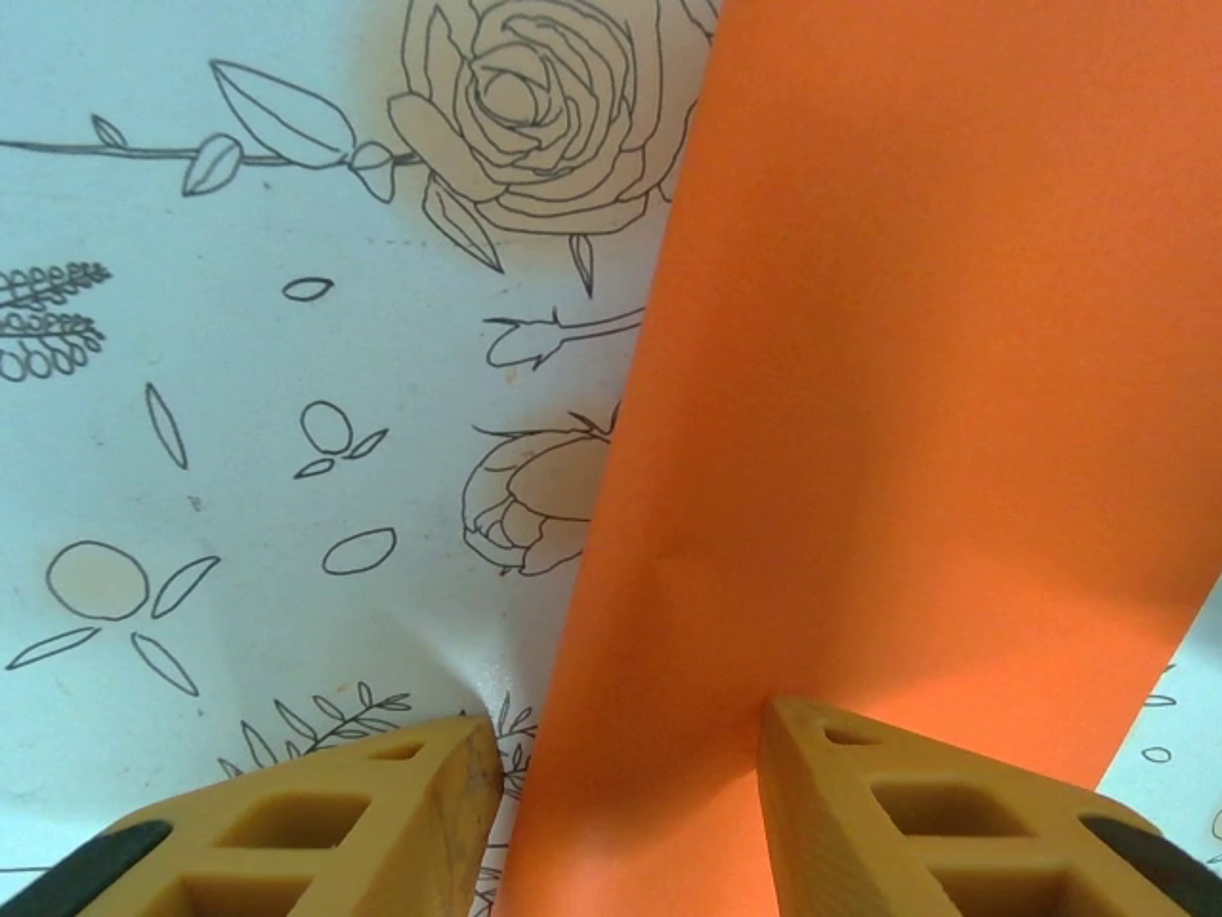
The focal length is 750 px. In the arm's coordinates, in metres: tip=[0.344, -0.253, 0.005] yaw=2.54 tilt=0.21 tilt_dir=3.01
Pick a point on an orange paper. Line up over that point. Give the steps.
Orange paper: pixel (913, 482)
Spot straight below the gripper: (618, 738)
Offset right in the picture ≈ 0.035 m
Offset up in the picture ≈ 0.032 m
Picture right, in the arm's axes = (cos(yaw), sin(yaw)) = (cos(2.54), sin(2.54)) = (-0.824, 0.566)
Picture up, in the arm's axes = (-sin(yaw), cos(yaw)) = (-0.566, -0.824)
Move = offset right × picture right + offset up × picture up = 0.035 × (-0.824, 0.566) + 0.032 × (-0.566, -0.824) = (-0.047, -0.007) m
New position = tip + move = (0.344, -0.253) + (-0.047, -0.007) = (0.297, -0.260) m
Length of the move = √((-0.047)² + (-0.007)²) = 0.048 m
Already lined up (within 0.02 m)? 0.048 ≥ 0.02, so no
